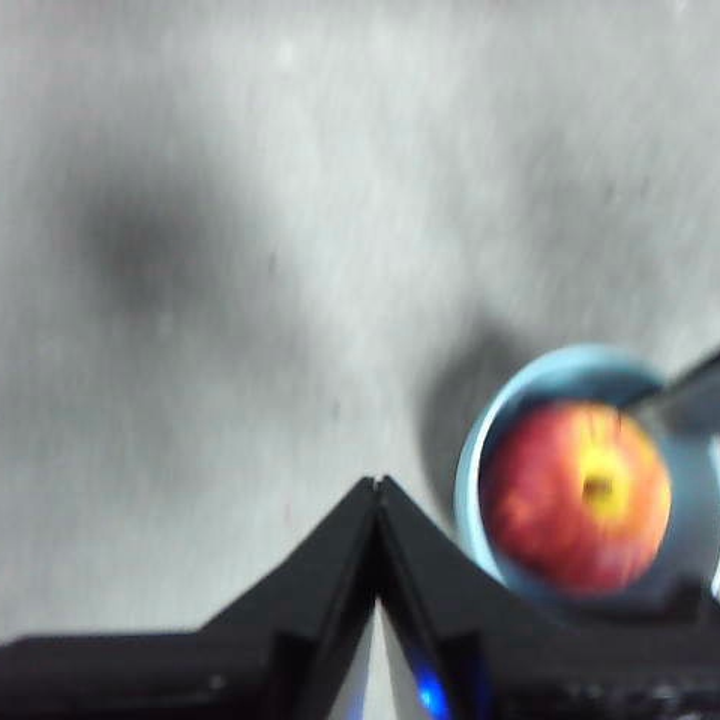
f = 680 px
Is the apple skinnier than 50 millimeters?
No.
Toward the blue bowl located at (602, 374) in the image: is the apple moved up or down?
up
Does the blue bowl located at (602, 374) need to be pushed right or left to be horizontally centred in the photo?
left
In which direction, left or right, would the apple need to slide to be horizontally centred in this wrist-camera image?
left
